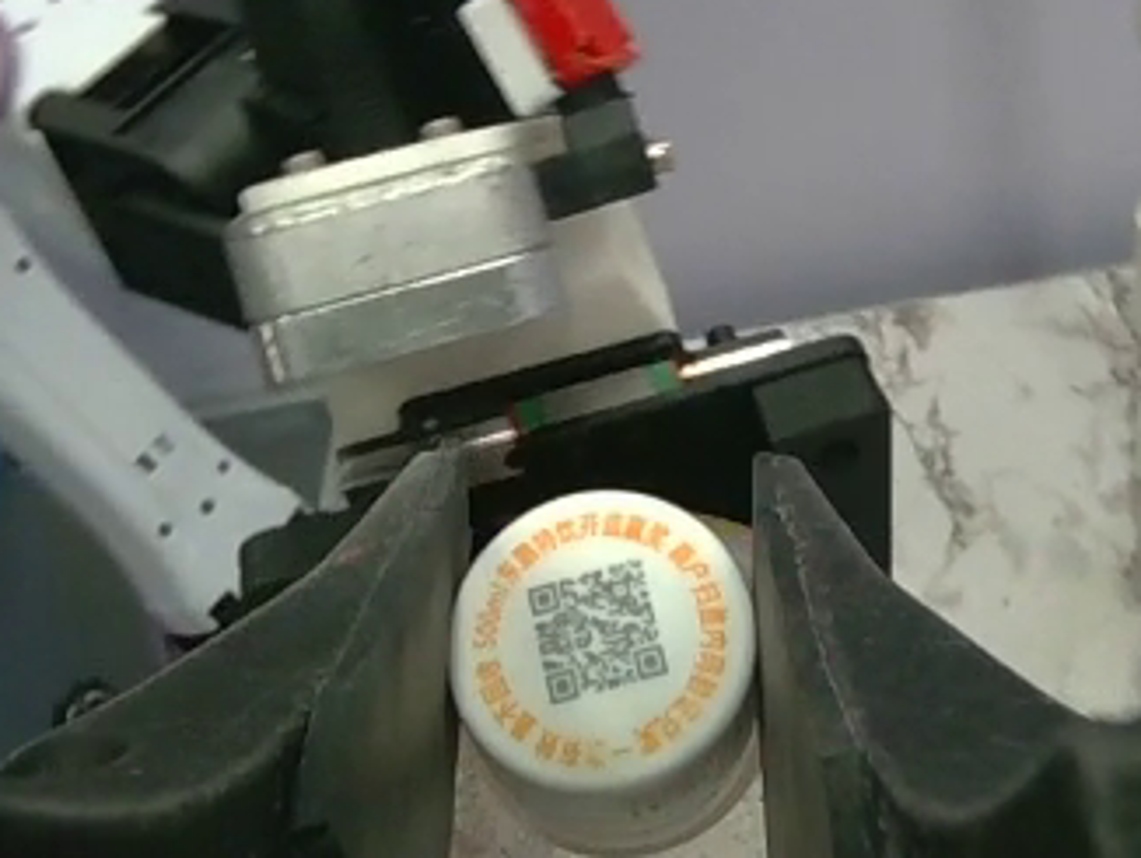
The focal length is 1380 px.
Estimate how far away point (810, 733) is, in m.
0.075
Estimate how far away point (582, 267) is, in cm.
21.7
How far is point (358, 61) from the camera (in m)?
0.252
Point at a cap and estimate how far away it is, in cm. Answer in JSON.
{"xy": [603, 621], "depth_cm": 12.1}
